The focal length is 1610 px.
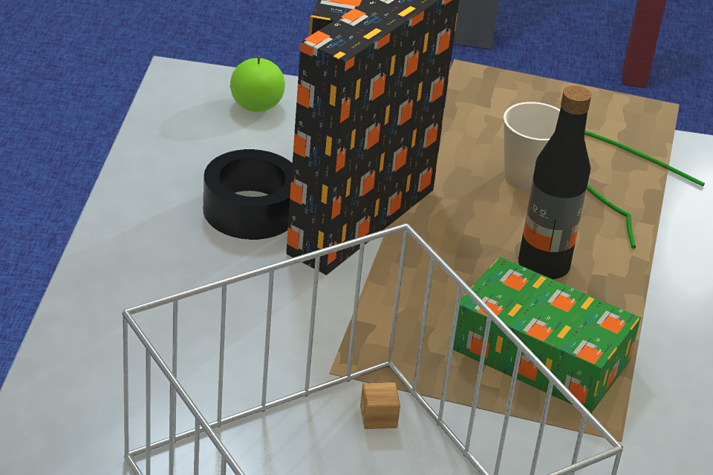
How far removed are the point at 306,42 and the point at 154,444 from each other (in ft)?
1.42

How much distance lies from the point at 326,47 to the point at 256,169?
0.944 ft

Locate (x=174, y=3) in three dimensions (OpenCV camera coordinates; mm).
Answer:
(-443, -570, 3910)

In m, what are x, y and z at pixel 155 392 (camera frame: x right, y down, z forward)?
(-0.203, 0.156, 1.625)

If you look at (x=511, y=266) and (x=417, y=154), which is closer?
(x=511, y=266)

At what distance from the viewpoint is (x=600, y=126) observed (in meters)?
2.08

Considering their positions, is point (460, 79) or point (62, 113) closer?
point (460, 79)

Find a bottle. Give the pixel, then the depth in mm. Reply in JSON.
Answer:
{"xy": [558, 191], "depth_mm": 1742}

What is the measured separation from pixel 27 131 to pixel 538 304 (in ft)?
6.53

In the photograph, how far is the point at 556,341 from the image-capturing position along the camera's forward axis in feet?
5.37

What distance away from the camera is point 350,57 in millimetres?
1626

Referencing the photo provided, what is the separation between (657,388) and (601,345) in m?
0.10

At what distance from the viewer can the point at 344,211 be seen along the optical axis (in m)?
1.76

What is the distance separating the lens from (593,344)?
1.64 metres

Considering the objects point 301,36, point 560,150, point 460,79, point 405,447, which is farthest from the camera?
point 301,36

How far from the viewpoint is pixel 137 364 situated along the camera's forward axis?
1.65m

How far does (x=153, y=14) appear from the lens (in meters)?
3.86

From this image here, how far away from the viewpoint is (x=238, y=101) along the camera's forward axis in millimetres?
2016
